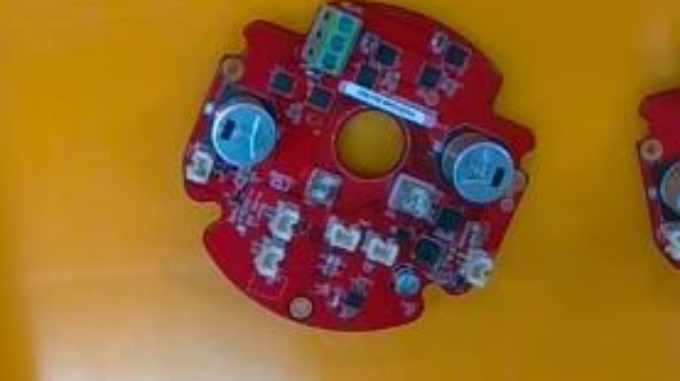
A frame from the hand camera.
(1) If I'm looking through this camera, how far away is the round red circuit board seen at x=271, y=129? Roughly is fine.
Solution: 0.25 m
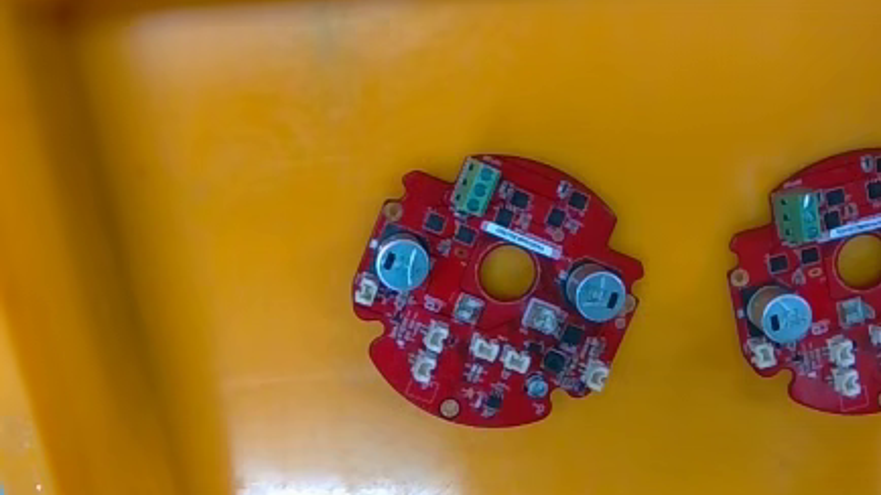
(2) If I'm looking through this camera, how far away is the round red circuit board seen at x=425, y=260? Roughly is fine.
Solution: 0.25 m
